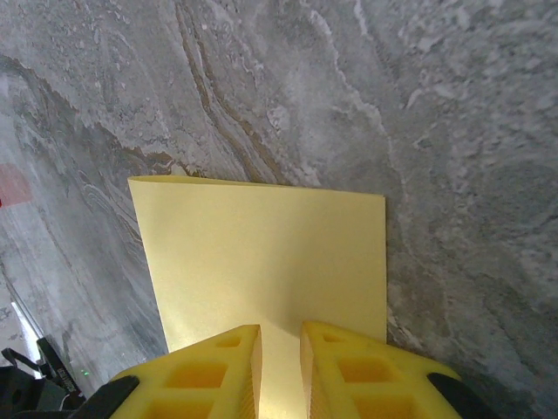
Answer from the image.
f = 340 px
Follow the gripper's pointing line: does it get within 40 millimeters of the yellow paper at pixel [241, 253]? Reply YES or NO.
YES

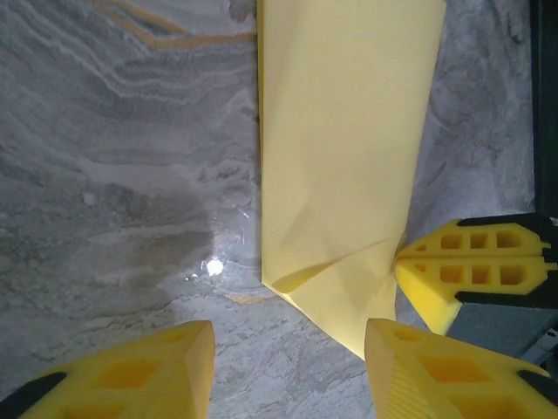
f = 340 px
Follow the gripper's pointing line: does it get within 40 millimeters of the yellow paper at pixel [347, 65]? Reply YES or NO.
NO

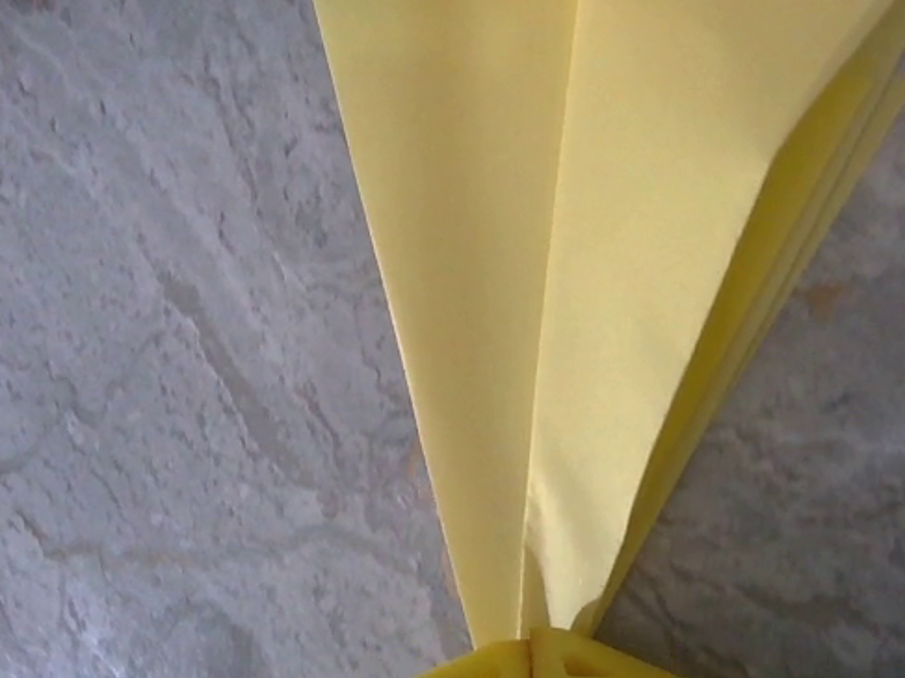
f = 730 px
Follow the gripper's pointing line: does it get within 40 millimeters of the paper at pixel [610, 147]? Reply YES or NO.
NO

